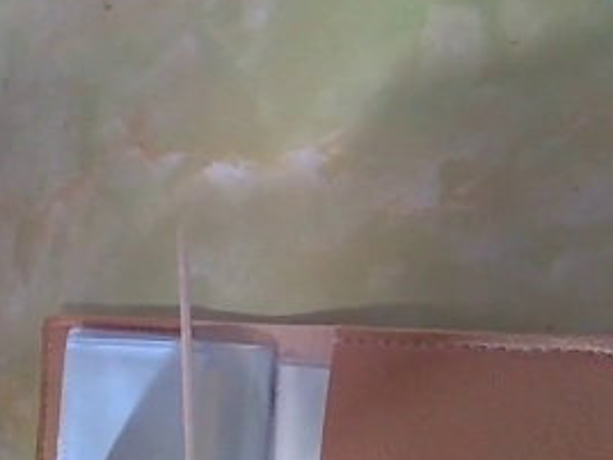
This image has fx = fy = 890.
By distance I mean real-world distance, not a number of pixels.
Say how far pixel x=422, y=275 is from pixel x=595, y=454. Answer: 4.4 cm
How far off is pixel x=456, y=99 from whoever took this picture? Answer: 16.8 cm
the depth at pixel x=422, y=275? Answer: 16.6 cm
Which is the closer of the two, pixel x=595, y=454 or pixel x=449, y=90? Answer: pixel x=595, y=454
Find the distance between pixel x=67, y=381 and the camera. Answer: 21.5 cm
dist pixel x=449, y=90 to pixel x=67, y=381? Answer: 11.4 cm
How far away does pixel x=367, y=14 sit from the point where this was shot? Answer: 18.5 cm
